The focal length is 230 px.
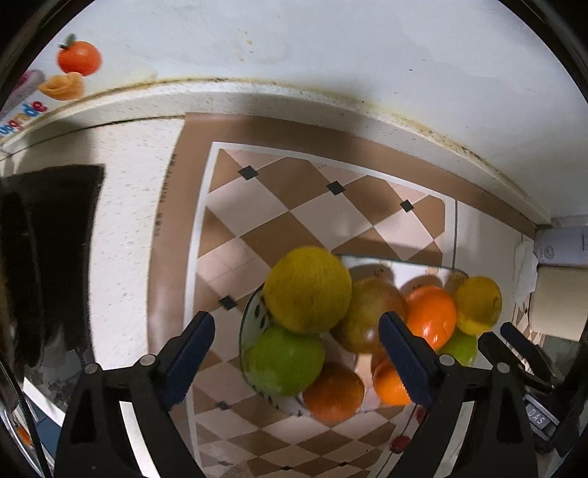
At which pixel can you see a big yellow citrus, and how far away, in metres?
(308, 291), 0.126 metres

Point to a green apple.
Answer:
[285, 362]

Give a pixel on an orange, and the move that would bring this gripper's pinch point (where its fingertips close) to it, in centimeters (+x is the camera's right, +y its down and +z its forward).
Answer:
(333,392), offset (2.9, 7.3, 1.4)

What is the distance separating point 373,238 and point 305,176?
88 millimetres

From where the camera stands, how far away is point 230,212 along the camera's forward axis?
0.19 m

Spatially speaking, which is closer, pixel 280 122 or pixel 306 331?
pixel 306 331

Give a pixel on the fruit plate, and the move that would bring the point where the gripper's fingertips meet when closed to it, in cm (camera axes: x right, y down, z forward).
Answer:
[247,320], offset (-3.7, 2.0, 3.5)

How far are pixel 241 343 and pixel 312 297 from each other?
80 mm

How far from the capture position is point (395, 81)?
127 mm

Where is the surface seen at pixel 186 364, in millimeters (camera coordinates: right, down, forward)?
(-44, 46, 75)

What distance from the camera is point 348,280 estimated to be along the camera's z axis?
0.14m

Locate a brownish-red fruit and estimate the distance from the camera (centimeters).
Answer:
(368, 316), 14.3 centimeters

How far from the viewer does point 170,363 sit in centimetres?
6.6

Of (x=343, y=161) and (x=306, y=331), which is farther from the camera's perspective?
(x=343, y=161)

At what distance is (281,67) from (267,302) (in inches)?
6.94

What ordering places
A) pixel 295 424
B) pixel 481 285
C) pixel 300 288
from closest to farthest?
pixel 300 288
pixel 481 285
pixel 295 424

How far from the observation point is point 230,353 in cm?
19.0

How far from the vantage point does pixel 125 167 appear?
17.5 centimetres

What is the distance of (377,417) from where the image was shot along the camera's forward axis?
0.693 ft

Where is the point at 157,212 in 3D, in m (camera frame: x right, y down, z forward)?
(-0.129, -0.034, 0.181)

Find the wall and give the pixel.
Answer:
(331, 44)

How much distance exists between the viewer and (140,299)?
0.18m

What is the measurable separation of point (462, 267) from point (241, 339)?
0.27 m
